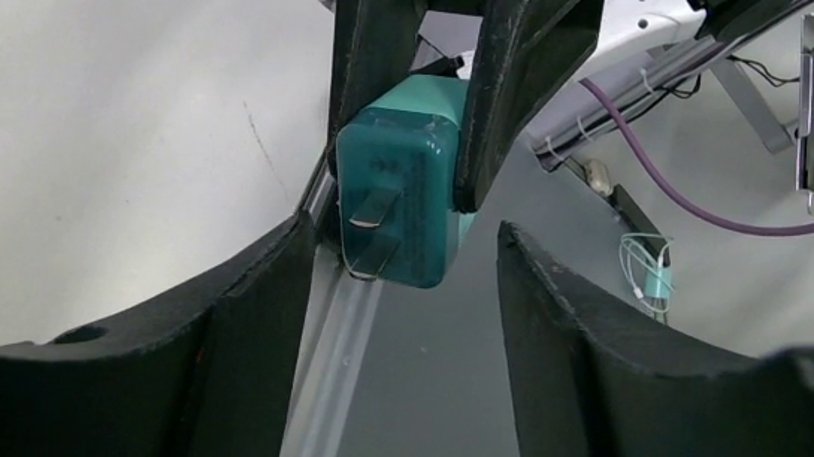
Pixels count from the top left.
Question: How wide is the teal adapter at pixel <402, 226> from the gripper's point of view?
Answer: Just about 2.6 cm.

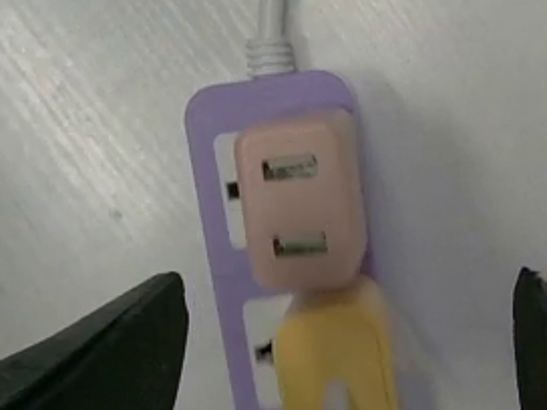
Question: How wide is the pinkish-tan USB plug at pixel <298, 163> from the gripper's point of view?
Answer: Just about 2.8 cm.

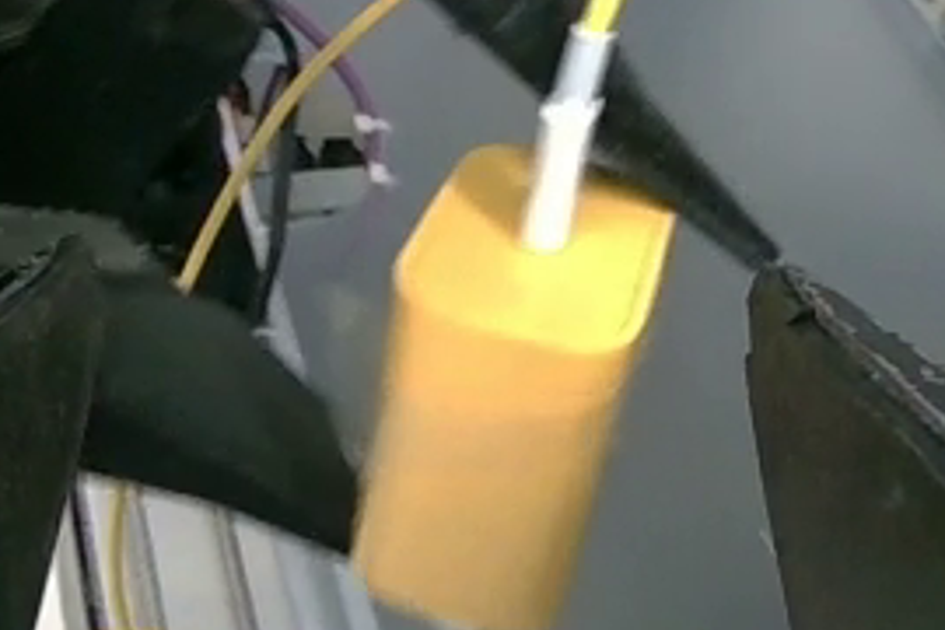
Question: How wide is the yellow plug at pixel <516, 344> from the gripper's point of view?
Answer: Just about 2.5 cm.

